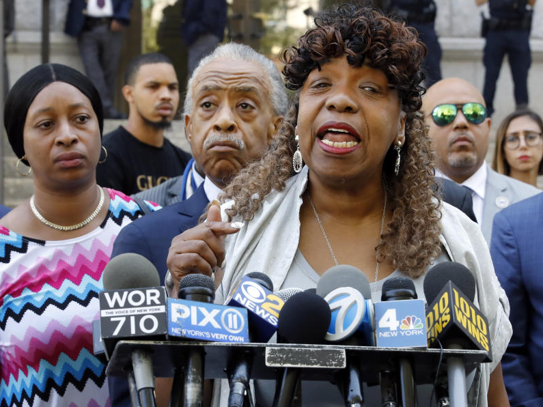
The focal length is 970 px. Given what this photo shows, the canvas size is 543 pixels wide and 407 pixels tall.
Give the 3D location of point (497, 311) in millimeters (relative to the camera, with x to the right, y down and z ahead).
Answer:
(727, 346, 3123)

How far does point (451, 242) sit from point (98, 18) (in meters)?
9.03

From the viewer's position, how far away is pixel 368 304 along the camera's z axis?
97.8 inches

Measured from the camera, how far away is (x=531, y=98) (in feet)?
46.7

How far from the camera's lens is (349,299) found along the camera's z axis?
2425 mm

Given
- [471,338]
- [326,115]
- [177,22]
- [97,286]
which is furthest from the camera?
[177,22]

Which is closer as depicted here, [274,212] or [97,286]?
[274,212]

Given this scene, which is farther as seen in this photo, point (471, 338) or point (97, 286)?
point (97, 286)

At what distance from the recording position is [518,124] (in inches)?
294

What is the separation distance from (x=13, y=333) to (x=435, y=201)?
170 cm

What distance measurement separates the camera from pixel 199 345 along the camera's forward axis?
228 centimetres

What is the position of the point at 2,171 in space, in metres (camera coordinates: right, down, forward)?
(-2.55, -0.31, 9.18)

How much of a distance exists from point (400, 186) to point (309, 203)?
1.13 ft

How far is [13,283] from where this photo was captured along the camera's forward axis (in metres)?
3.84

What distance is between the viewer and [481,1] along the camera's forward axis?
1178 cm

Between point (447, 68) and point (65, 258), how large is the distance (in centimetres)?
1066

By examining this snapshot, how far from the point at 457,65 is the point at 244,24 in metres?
3.13

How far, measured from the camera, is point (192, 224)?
362 centimetres

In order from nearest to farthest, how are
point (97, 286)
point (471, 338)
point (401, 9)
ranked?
point (471, 338) < point (97, 286) < point (401, 9)

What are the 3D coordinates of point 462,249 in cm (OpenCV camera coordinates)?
(63, 15, 318)

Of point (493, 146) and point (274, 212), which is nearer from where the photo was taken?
point (274, 212)

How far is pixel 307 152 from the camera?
10.5ft

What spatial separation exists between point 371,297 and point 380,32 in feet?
3.12
